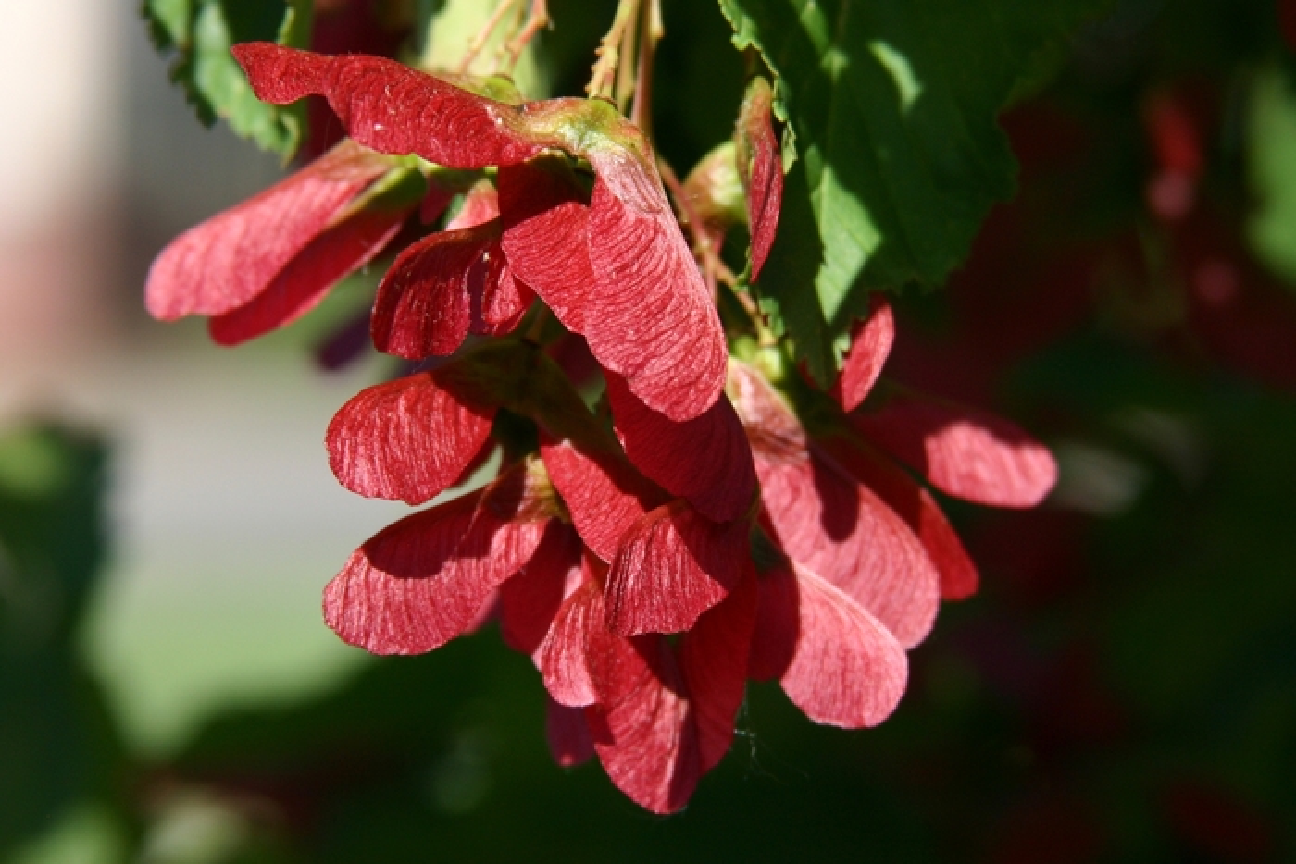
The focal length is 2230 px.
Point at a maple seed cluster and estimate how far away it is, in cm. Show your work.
Location: (621, 480)
Edges: (236, 50), (902, 687)
Apparent size = √((902 - 236)² + (687 - 50)²) = 922 px
Real size ≈ 6.6 cm
Depth = focal length × real size / apparent size = 2230 × 6.6 / 922 = 16.0 cm
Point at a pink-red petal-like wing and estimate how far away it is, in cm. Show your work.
Location: (391, 106)
Edges: (232, 50), (539, 150)
Apparent size = √((539 - 232)² + (150 - 50)²) = 323 px
Real size ≈ 2.2 cm
Depth = focal length × real size / apparent size = 2230 × 2.2 / 323 = 15.2 cm
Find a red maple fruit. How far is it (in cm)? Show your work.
Location: (537, 217)
Edges: (249, 43), (726, 354)
Apparent size = √((726 - 249)² + (354 - 43)²) = 569 px
Real size ≈ 3.9 cm
Depth = focal length × real size / apparent size = 2230 × 3.9 / 569 = 15.3 cm
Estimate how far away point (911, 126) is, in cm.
18.0
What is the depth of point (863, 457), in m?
0.180
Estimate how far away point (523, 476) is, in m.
0.165
